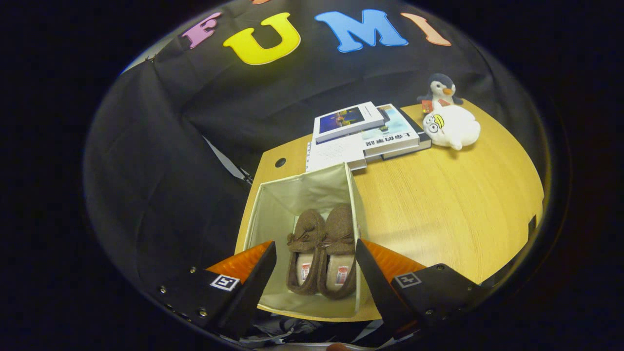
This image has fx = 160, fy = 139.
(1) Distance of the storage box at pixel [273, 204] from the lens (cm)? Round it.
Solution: 36
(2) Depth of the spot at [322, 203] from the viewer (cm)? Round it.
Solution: 38
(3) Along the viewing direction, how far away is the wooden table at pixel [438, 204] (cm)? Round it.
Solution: 30
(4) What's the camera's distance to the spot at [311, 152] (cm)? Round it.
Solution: 50
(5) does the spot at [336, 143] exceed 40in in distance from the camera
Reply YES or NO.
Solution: NO
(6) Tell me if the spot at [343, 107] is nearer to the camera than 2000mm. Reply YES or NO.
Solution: YES
